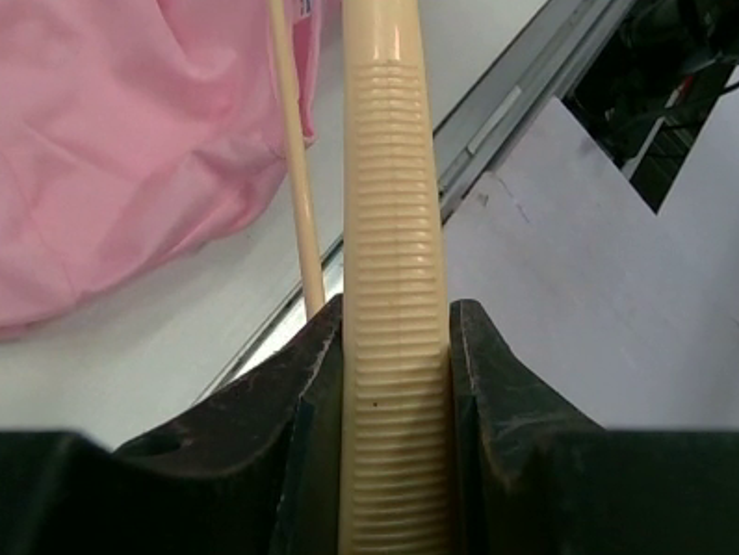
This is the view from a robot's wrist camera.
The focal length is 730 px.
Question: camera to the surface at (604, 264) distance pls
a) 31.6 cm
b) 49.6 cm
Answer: b) 49.6 cm

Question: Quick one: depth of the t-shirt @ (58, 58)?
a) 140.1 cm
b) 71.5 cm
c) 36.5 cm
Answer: c) 36.5 cm

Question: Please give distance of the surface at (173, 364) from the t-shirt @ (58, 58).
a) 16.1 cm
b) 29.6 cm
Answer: a) 16.1 cm

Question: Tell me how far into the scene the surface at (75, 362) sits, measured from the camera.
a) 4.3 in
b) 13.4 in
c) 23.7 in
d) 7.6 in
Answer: b) 13.4 in

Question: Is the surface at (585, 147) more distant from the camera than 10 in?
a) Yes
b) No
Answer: a) Yes

